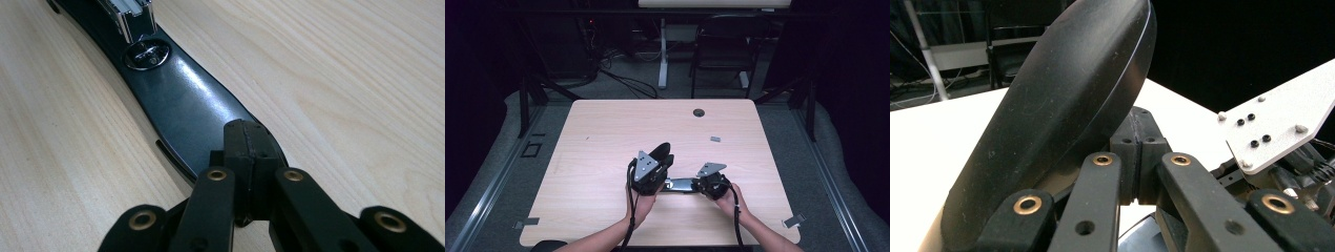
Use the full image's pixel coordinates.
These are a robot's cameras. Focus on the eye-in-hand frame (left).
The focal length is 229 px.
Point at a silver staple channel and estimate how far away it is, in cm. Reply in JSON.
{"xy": [131, 16], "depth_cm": 11.1}
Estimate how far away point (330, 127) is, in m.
0.142
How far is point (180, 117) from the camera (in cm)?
11.9
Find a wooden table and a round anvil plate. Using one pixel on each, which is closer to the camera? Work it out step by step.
Wooden table: pixel (335, 79), depth ≈ 16.0 cm
Round anvil plate: pixel (147, 54), depth ≈ 13.5 cm
Comparison: 13.5 < 16.0
Closer: round anvil plate
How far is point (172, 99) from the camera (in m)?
0.124
